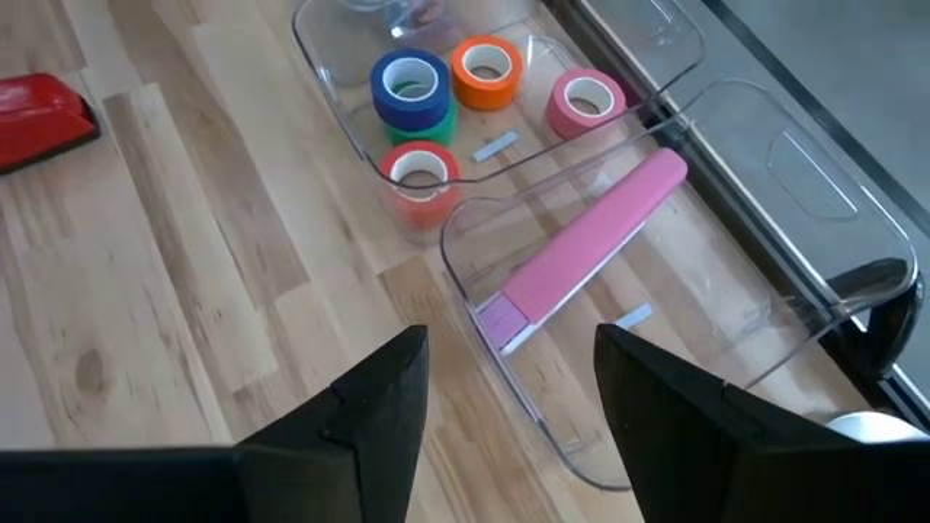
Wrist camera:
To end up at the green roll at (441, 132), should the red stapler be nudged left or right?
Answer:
right
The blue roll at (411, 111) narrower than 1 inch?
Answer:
nope
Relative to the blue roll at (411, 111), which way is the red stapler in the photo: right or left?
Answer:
left
